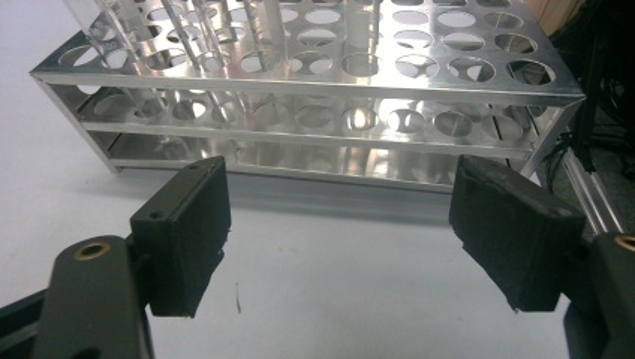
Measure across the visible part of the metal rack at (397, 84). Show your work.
True span: about 23.9 cm
Edges: (50, 95), (583, 95)
Apparent span = 583 - 50 = 533 px
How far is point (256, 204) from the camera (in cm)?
18.8
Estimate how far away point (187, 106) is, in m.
0.160
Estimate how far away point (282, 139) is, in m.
0.164
